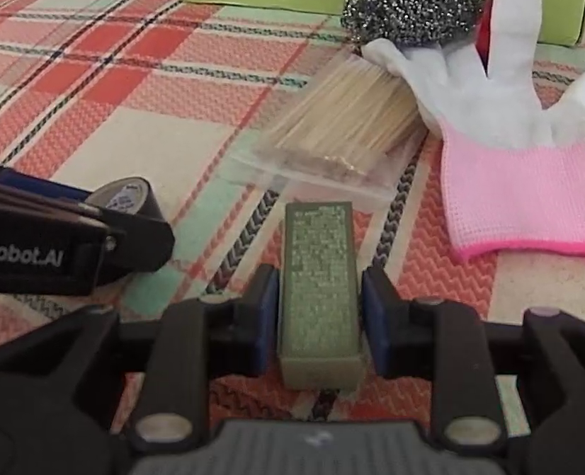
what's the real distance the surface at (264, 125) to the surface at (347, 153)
Best guess: 0.051 m.

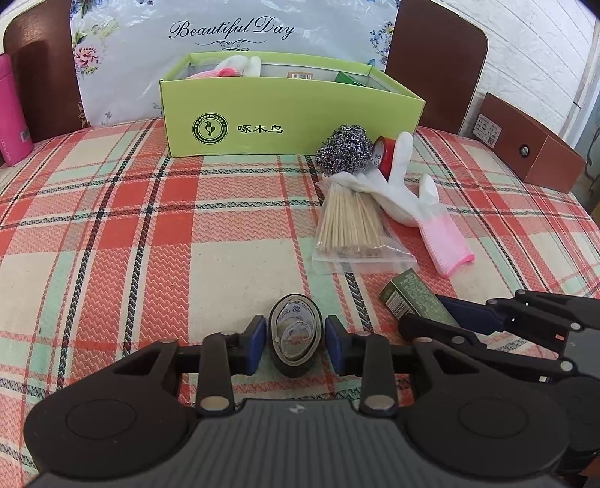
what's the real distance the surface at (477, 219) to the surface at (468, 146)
Best guess: 0.226 m.

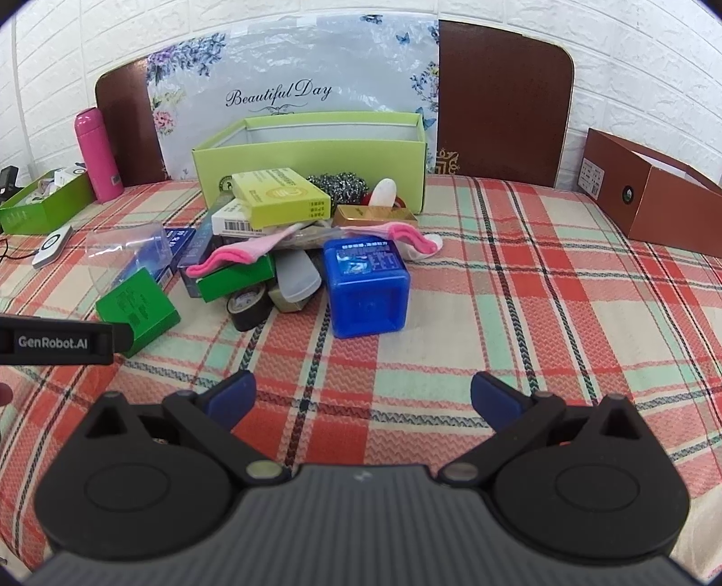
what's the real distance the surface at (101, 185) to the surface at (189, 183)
Best guess: 0.213 m.

